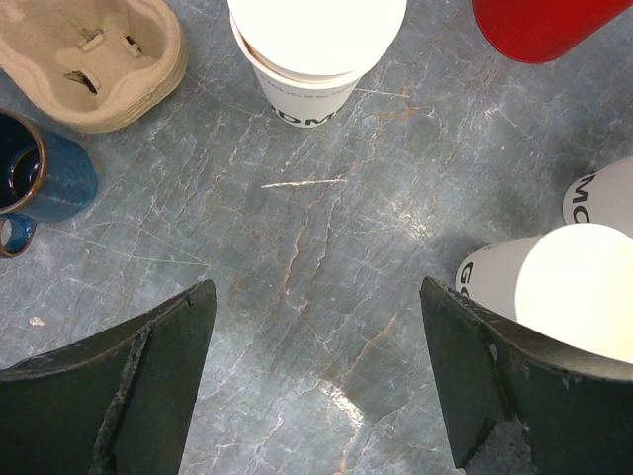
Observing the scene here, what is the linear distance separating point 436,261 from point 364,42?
0.192 metres

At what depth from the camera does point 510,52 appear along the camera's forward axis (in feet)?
1.075

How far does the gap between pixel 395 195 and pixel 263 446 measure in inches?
9.02

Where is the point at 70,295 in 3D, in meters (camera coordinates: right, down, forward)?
(-0.195, 0.044, 0.297)

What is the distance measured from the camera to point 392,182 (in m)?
0.322

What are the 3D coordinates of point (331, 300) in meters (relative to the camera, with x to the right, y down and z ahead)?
(0.008, 0.050, 0.315)

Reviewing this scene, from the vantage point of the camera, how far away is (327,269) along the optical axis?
0.315 m

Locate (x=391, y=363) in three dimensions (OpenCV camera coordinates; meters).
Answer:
(0.057, 0.102, 0.318)

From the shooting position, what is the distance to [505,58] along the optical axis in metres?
0.334

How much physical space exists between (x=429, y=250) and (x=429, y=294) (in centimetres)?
19.2

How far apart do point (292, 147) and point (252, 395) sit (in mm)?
201

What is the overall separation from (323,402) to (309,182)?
0.178m

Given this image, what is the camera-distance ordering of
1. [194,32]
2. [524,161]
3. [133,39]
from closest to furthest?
[133,39] → [194,32] → [524,161]

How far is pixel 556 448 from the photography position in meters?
0.065

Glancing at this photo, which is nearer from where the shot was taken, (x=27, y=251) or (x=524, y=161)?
(x=27, y=251)

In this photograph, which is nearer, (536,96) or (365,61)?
(365,61)

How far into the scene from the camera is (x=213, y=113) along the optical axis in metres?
0.310

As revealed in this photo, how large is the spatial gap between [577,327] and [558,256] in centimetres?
4.0

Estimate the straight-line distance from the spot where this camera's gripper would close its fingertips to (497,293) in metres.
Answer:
0.140

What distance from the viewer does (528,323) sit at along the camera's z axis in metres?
0.211

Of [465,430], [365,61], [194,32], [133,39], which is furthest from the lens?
[194,32]

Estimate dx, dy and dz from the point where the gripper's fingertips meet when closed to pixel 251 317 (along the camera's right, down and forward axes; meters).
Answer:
(-0.054, 0.044, 0.160)

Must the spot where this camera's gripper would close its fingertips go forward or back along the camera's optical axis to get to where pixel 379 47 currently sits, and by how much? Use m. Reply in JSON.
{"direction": "forward", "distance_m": 0.043}

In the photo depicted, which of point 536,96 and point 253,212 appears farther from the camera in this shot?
point 536,96

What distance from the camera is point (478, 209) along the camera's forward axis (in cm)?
32.8

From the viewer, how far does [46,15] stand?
0.256 m

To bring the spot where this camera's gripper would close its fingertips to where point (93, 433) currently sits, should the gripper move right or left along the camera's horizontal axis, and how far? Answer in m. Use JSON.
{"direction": "left", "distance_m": 0.040}
